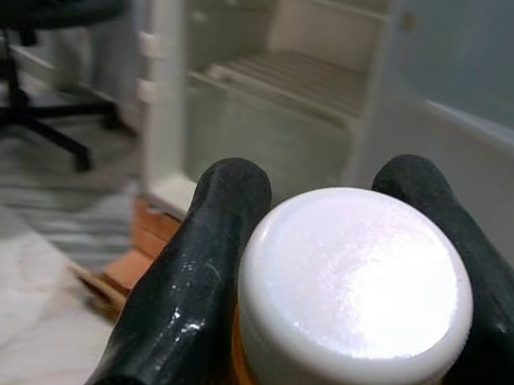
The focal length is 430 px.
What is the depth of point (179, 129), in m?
0.818
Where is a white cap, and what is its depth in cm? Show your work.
Position in the image: (355, 293)
Opposite edges: (240, 307), (472, 307)
Apparent span = 472 - 240 = 232 px
Real span ≈ 3.1 cm
Distance = focal length * real span / apparent span = 430 * 3.1 / 232 = 5.7 cm
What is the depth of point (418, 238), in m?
0.061
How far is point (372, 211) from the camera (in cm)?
6.3
